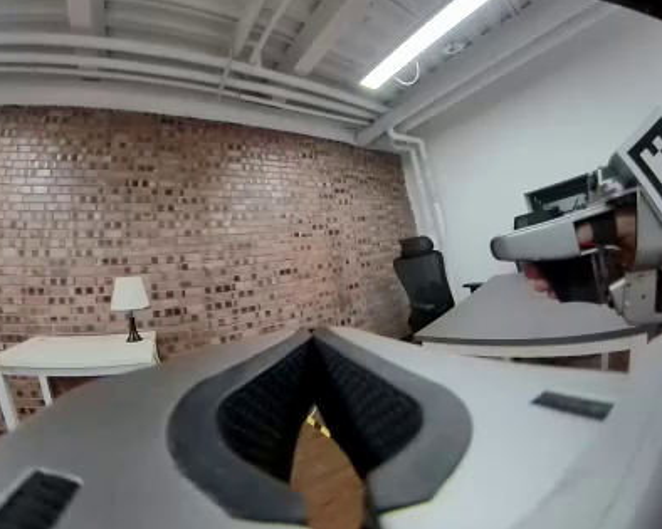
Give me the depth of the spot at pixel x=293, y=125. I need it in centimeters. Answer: roughly 207.7 cm
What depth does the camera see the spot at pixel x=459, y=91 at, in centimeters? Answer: roughly 180.6 cm
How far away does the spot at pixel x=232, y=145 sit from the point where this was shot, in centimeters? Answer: roughly 173.4 cm
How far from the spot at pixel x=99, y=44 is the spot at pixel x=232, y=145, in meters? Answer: roughly 1.183 m
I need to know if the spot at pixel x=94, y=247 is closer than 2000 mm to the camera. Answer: yes
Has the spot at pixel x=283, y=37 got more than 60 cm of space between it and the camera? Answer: yes
